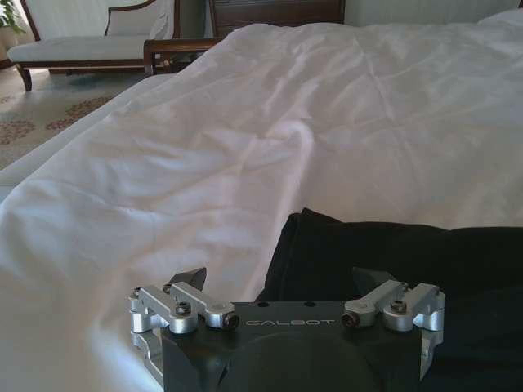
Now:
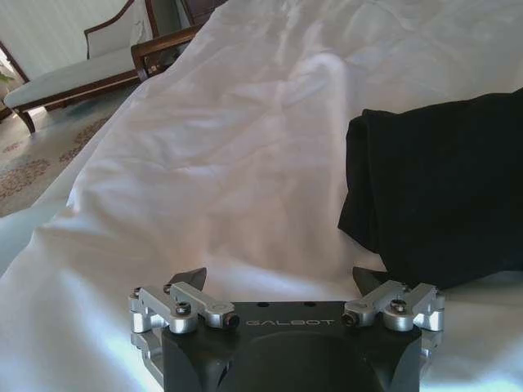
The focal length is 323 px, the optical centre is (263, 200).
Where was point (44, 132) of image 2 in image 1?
[40, 94]
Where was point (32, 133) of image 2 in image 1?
[27, 91]
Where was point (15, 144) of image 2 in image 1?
[5, 98]
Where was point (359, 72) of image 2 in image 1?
[325, 154]
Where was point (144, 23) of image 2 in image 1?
[168, 18]
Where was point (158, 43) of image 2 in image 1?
[173, 44]
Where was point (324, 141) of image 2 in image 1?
[265, 222]
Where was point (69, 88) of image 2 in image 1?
[77, 59]
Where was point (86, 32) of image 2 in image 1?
[110, 9]
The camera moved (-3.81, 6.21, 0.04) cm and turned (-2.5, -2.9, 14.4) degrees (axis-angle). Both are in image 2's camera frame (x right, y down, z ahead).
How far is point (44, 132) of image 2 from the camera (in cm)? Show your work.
Same point in image 1: (40, 94)
Lens distortion: small
Corrected for the turn = (40, 94) rotated by (2.5, 2.9, -14.4) degrees = (41, 138)
Parallax in y = 138 - 132 = 6 px, too small to triangulate
Estimated depth ≈ 298.8 cm
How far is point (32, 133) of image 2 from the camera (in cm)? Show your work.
Same point in image 1: (27, 91)
Lens distortion: small
Corrected for the turn = (27, 91) rotated by (2.5, 2.9, -14.4) degrees = (28, 139)
Parallax in y = 139 - 133 = 6 px, too small to triangulate
Estimated depth ≈ 309.5 cm
